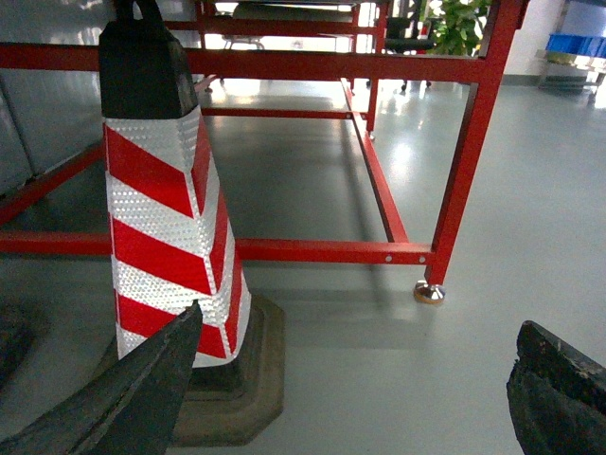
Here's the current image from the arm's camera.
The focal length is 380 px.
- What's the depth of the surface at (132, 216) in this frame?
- 52.3 centimeters
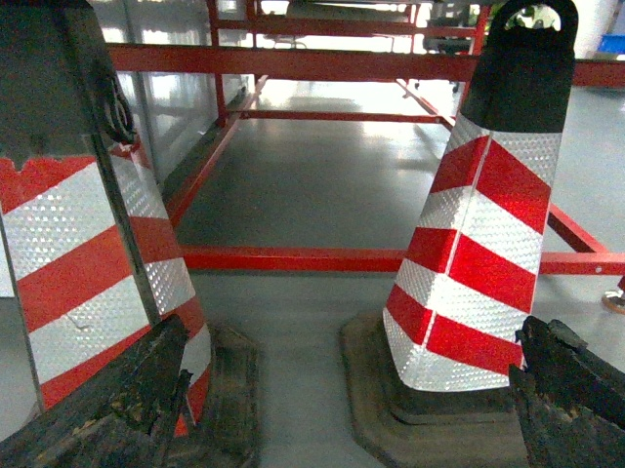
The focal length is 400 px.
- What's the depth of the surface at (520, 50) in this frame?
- 44.3 centimeters
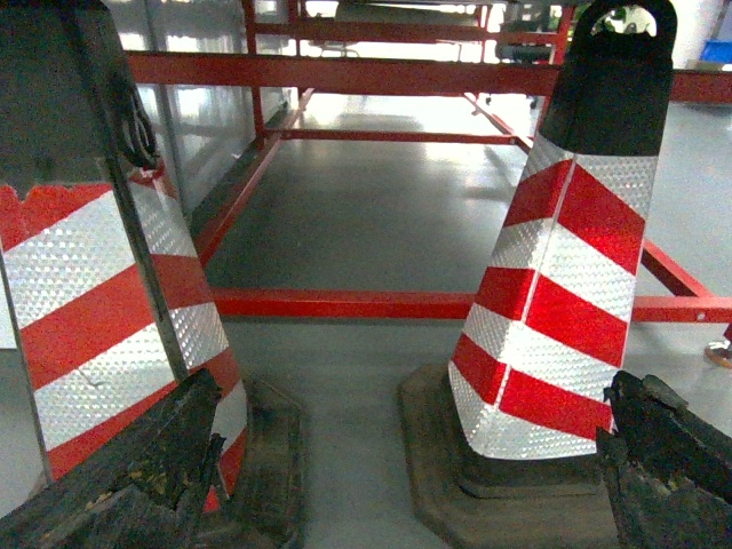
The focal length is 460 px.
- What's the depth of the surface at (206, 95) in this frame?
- 139.0 centimeters
